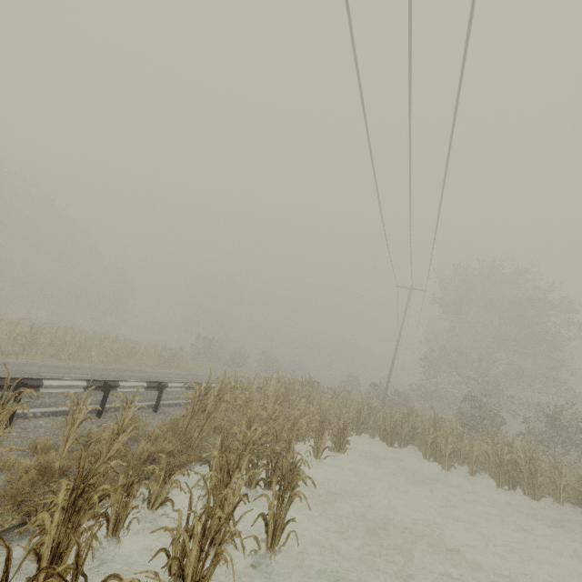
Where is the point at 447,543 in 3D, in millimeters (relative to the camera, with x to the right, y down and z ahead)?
(3742, 6020, 6941)

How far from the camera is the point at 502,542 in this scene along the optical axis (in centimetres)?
758

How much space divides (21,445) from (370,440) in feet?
45.8

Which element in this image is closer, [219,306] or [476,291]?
[476,291]

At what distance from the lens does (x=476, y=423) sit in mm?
17500

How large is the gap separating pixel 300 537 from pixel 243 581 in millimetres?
1798

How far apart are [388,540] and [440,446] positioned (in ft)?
20.9

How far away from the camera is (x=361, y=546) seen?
6.00m

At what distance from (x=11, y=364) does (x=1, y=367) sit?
1.27 metres

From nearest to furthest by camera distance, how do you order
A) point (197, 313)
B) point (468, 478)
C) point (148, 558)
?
1. point (148, 558)
2. point (468, 478)
3. point (197, 313)

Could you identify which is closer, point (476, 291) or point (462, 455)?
point (462, 455)

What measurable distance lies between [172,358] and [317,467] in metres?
18.3

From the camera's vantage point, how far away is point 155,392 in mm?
11727

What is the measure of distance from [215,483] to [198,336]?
1372 inches

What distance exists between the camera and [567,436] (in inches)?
596

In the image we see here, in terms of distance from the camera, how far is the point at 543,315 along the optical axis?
26.8 m

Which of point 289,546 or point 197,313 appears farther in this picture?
point 197,313

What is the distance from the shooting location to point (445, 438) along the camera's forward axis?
38.4 ft

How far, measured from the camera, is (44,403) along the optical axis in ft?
24.5

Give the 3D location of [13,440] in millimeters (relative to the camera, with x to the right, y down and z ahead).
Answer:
(-5258, 2831, 5508)

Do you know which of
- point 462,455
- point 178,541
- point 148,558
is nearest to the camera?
point 178,541
